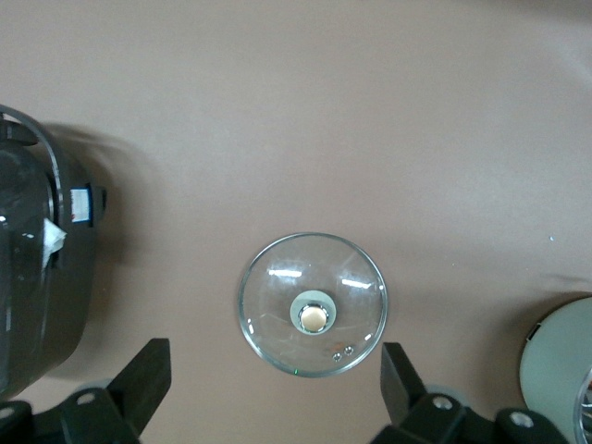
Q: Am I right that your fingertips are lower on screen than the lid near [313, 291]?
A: Yes.
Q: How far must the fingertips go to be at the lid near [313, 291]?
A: Around 39.0 centimeters, I'd say.
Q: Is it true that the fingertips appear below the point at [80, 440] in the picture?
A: No.
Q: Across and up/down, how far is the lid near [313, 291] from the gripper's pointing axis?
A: You'd move 3.1 centimeters to the right and 7.3 centimeters down.
